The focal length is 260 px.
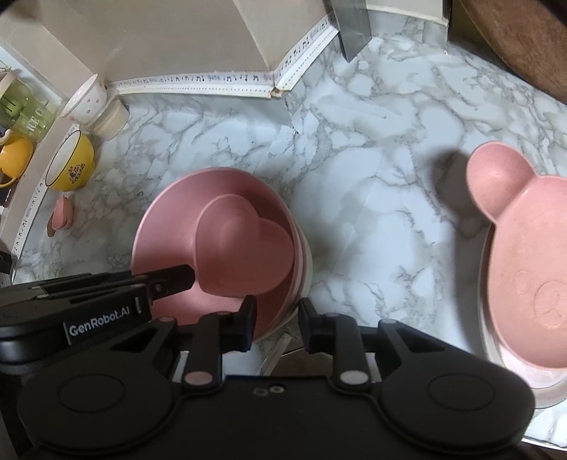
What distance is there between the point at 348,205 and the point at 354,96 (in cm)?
15.3

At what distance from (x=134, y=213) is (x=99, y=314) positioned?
0.930ft

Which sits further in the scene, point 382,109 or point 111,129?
point 111,129

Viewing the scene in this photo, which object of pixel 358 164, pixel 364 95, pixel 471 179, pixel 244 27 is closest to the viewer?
pixel 471 179

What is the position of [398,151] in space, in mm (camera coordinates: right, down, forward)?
(125, -93, 243)

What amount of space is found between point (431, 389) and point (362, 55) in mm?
413

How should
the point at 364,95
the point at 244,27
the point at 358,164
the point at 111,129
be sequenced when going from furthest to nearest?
the point at 111,129 > the point at 364,95 > the point at 358,164 > the point at 244,27

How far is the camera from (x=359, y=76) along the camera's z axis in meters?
0.291

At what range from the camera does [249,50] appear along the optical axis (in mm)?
209

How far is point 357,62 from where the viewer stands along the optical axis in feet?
0.991

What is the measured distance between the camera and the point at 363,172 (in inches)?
9.73

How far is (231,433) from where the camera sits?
40 millimetres

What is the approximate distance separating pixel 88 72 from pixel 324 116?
1.763 ft

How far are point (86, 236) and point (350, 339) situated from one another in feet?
1.499

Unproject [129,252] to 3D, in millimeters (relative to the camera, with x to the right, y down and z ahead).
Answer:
(-199, 15, 315)

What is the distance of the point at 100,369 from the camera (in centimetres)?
5.1

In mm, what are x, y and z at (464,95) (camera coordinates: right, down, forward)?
(239, -187, 236)

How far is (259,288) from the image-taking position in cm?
16.4

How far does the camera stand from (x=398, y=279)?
0.678 ft

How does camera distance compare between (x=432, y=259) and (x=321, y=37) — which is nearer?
(x=432, y=259)

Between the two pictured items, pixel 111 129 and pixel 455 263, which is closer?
pixel 455 263

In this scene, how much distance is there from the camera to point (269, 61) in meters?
0.221
